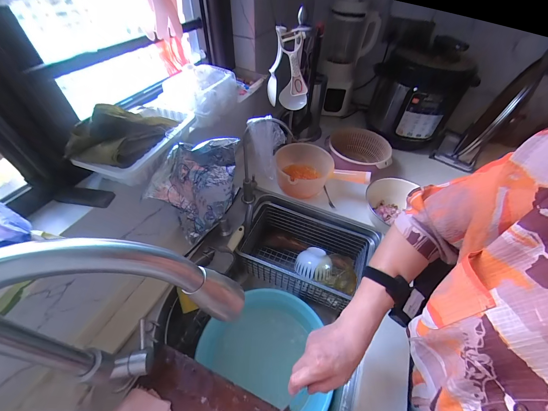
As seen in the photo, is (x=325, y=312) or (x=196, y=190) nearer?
(x=196, y=190)

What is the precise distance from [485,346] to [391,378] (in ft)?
1.05

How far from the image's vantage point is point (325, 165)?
81.0 cm

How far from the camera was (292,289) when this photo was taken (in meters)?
0.70

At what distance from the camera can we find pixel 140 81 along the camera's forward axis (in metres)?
0.69

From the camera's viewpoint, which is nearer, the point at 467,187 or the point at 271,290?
the point at 467,187

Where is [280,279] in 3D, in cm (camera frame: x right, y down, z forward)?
(2.0, 22.7, 72.1)

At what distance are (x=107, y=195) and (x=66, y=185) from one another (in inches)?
2.40

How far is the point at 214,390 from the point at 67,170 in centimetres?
47.3

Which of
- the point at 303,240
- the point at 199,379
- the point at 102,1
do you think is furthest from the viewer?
the point at 303,240

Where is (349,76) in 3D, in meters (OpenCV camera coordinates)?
(0.344, -0.590, 1.073)

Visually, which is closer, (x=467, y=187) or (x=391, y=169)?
(x=467, y=187)

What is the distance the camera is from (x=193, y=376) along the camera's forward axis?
1.511 feet

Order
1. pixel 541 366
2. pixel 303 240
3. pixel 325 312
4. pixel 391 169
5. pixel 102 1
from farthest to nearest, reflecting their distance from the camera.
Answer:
pixel 391 169 → pixel 303 240 → pixel 325 312 → pixel 102 1 → pixel 541 366

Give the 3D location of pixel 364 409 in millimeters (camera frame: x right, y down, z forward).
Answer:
(164, 370, 427)

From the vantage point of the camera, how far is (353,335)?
0.36m

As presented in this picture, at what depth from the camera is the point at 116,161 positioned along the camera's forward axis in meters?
0.38

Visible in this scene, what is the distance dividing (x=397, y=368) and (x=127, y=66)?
0.97 meters

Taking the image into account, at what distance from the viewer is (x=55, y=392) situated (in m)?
0.39

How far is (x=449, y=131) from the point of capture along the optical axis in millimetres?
965

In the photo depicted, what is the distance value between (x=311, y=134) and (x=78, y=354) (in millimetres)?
892

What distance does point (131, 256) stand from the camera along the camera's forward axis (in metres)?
0.20
